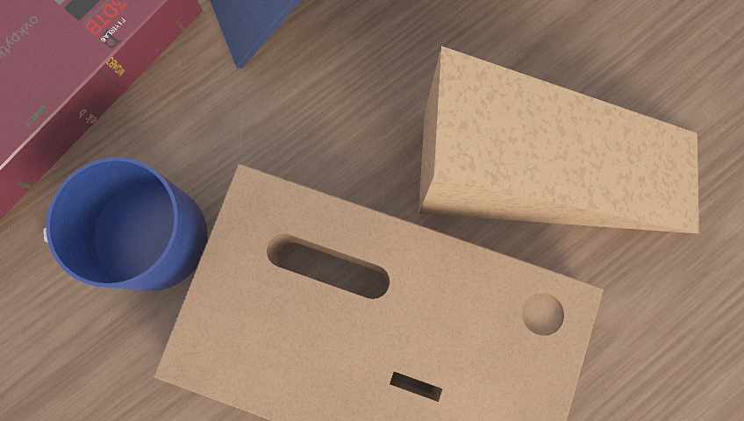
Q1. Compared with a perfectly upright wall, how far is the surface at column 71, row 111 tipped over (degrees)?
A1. 0

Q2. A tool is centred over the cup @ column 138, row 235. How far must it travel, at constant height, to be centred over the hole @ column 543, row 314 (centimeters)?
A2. 17.7

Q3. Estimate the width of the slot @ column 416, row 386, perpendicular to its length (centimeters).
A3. 0.5

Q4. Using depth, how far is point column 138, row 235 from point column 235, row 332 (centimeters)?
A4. 7.0

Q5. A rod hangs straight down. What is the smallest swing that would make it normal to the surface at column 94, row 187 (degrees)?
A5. 89

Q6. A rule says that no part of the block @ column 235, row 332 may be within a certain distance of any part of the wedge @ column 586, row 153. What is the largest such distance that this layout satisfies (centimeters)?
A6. 1.0

